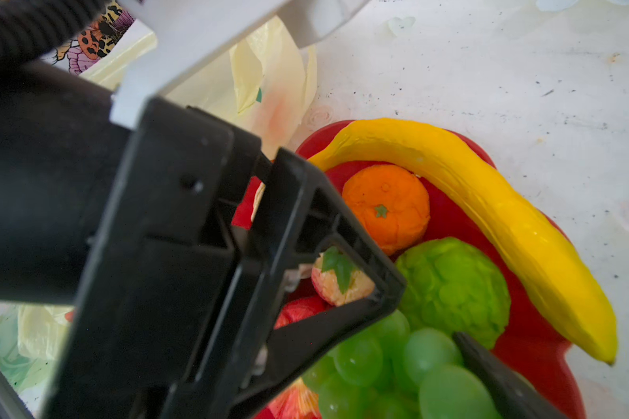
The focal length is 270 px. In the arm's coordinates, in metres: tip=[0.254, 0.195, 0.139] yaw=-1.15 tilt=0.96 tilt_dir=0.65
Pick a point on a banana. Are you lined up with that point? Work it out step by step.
Banana: at (419, 146)
Where the gripper would land if it went straight down: (314, 348)
Gap right in the image ≈ 0.054 m
Gap up in the image ≈ 0.111 m
Image right, in the arm's axes = (cos(yaw), sin(yaw)) = (cos(-1.15), sin(-1.15)) = (0.408, -0.913)
Image up, in the arm's axes = (-sin(yaw), cos(yaw)) = (0.913, 0.408)
Move = gap right × image right + gap up × image up = 0.054 × (0.408, -0.913) + 0.111 × (0.913, 0.408) = (0.123, -0.004) m
Goal = tip + move = (0.254, 0.195) + (0.123, -0.004) = (0.377, 0.191) m
Length of the move = √(0.123² + (-0.004)²) = 0.123 m
Lined up (within 0.02 m)? 0.123 ≥ 0.02, so no
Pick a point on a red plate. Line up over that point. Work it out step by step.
Red plate: at (532, 347)
Where the gripper would land if it went straight down: (314, 348)
Gap right in the image ≈ 0.096 m
Gap up in the image ≈ -0.003 m
Image right, in the arm's axes = (cos(yaw), sin(yaw)) = (cos(-1.15), sin(-1.15)) = (0.408, -0.913)
Image up, in the arm's axes = (-sin(yaw), cos(yaw)) = (0.913, 0.408)
Move = gap right × image right + gap up × image up = 0.096 × (0.408, -0.913) + (-0.003) × (0.913, 0.408) = (0.036, -0.089) m
Goal = tip + move = (0.254, 0.195) + (0.036, -0.089) = (0.290, 0.106) m
Length of the move = √(0.036² + (-0.089)²) = 0.096 m
Lined up before the move (within 0.02 m)? 0.096 ≥ 0.02, so no
